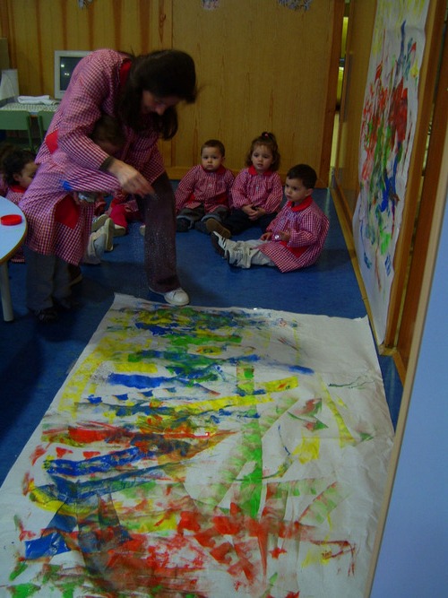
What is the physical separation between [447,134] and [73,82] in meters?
1.59

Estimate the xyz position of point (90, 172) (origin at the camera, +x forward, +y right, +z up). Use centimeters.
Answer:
(206, -46, 43)

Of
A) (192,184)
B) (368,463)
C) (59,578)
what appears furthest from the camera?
(192,184)

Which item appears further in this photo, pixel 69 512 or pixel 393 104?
pixel 393 104

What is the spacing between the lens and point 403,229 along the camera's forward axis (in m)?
2.03

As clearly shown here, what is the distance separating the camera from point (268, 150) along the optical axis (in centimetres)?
346

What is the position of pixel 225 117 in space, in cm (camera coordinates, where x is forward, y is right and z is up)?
(433, 1, 131)

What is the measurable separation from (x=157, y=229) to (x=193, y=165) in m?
2.14

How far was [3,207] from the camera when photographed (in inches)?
82.4

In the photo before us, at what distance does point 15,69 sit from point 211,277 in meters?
2.41

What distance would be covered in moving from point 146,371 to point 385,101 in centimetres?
149

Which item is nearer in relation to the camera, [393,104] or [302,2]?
[393,104]

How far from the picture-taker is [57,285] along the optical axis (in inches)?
95.1

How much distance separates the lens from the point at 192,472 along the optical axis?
157cm

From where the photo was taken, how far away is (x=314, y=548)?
1361 mm

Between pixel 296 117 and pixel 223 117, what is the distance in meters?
0.52

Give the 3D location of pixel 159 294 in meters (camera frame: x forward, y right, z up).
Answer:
(2.64, -0.29, 0.02)

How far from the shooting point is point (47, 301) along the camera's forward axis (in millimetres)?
2336

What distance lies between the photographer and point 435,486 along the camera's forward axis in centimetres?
85

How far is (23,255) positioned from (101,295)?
560mm

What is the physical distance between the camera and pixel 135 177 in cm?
192

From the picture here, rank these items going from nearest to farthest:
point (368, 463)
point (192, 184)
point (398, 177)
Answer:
point (368, 463) → point (398, 177) → point (192, 184)

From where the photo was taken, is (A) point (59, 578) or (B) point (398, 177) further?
(B) point (398, 177)
